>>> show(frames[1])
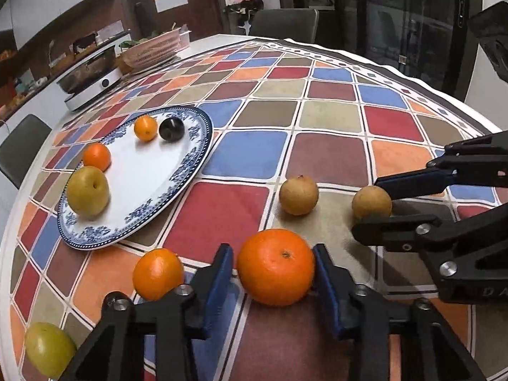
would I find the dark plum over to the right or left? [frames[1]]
Left
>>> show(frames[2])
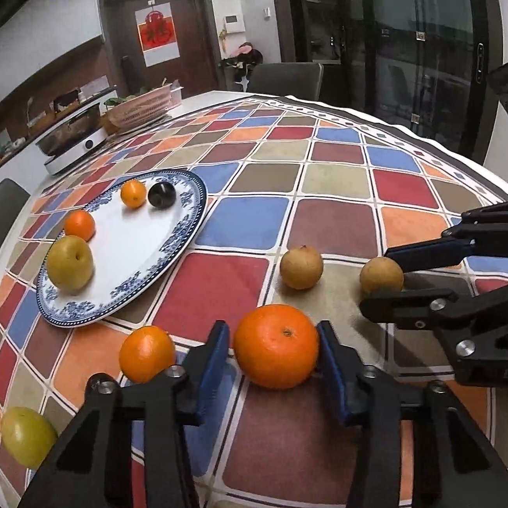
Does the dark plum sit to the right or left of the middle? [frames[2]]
Left
